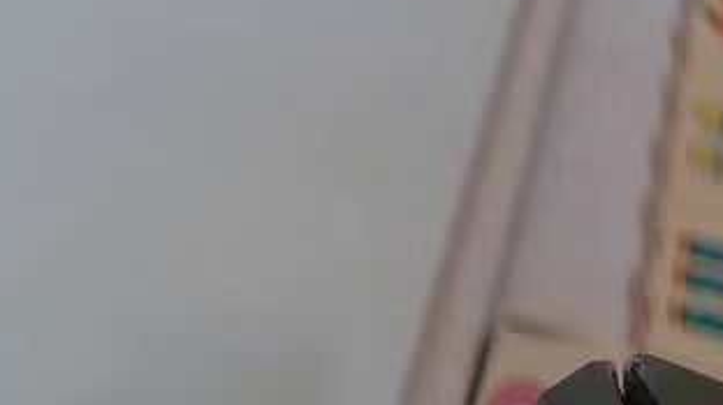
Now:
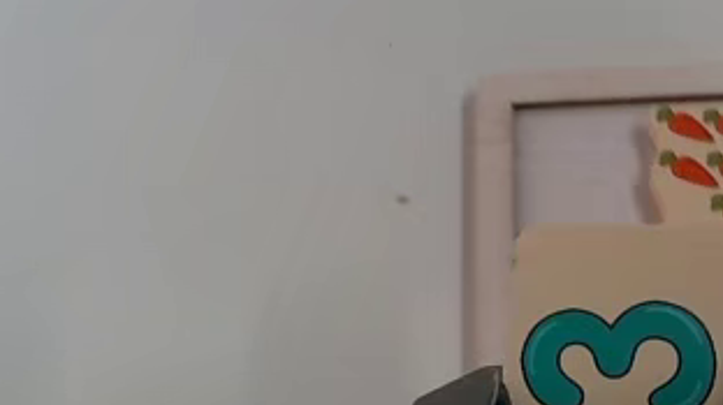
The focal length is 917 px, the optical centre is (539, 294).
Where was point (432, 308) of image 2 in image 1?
[478, 57]
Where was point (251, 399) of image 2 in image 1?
[299, 71]
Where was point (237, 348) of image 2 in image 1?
[297, 31]
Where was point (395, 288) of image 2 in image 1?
[449, 33]
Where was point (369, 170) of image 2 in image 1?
out of view
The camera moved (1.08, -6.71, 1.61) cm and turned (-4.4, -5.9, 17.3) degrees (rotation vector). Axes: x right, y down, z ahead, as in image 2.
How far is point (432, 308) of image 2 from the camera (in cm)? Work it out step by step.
In image 1: (478, 57)
Lens distortion: small
Corrected for the turn = (478, 57) rotated by (4.4, 5.9, -17.3) degrees = (491, -2)
Shift in y = -2 − 308 = -310 px
Pixels from centre = -2 − 294 = -296 px
Depth = (focal length × move down − pixels from centre × move ahead) / shift = (917 × (-6.71) − (-296) × 1.61) / (-310) = (-6153.07 − (-476.56)) / (-310) = -5676.51 / (-310) = 18.3 cm
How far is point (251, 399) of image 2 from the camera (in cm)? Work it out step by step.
In image 1: (299, 71)
Lens distortion: small
Corrected for the turn = (299, 71) rotated by (4.4, 5.9, -17.3) degrees = (328, 70)
Shift in y = 70 − 399 = -329 px
Pixels from centre = 70 − 294 = -224 px
Depth = (focal length × move down − pixels from centre × move ahead) / shift = (917 × (-6.71) − (-224) × 1.61) / (-329) = (-6153.07 − (-360.64)) / (-329) = -5792.43 / (-329) = 17.6 cm
